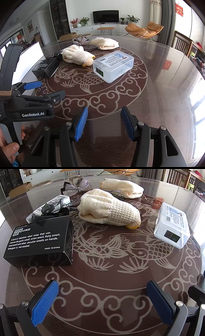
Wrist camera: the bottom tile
the spot at pixel (124, 256) distance to camera: 13.4 centimeters.
the spot at pixel (85, 334) depth (from camera): 8.0 centimeters.
camera-to-black box at pixel (39, 241) distance: 10.7 centimeters.
depth gap the spot at pixel (24, 209) vs the spot at pixel (126, 228): 6.6 centimeters.
